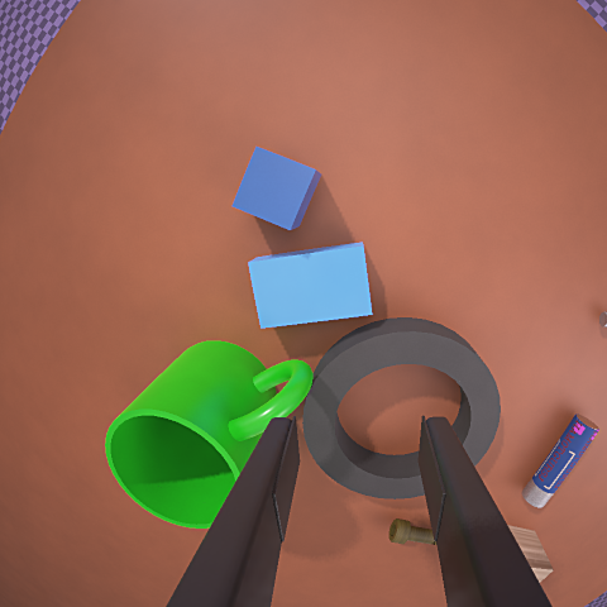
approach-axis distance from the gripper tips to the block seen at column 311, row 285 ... 87 millimeters
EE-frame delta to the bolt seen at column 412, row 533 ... right by 40 millimeters / down by 151 millimeters / forward by 91 millimeters
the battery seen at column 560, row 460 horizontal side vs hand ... right
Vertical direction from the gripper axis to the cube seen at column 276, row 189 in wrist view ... up
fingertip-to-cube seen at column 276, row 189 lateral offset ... left by 37 millimeters
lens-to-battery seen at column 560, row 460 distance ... 220 millimeters
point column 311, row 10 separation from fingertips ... 210 millimeters
